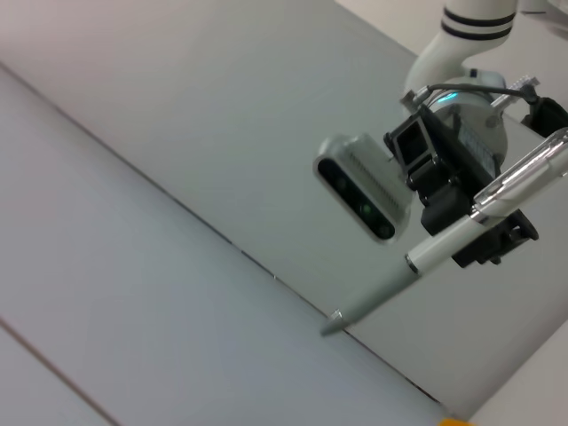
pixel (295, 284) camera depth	89.1 cm
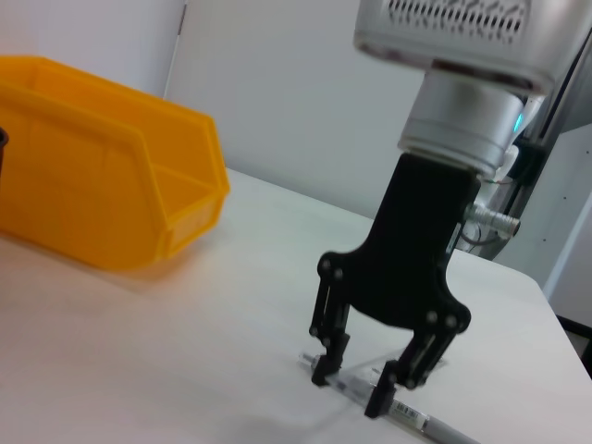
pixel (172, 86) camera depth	87.1 cm
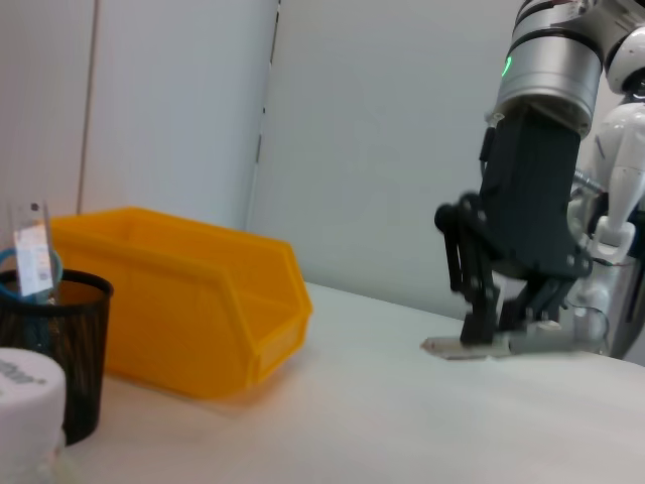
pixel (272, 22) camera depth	91.0 cm
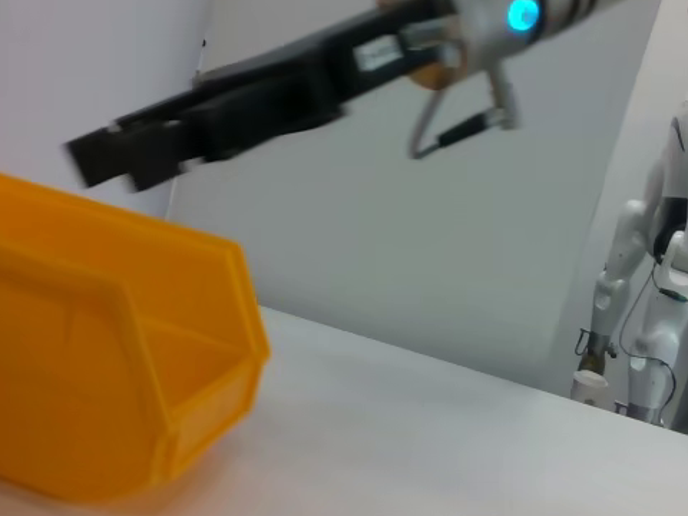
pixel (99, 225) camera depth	53.6 cm
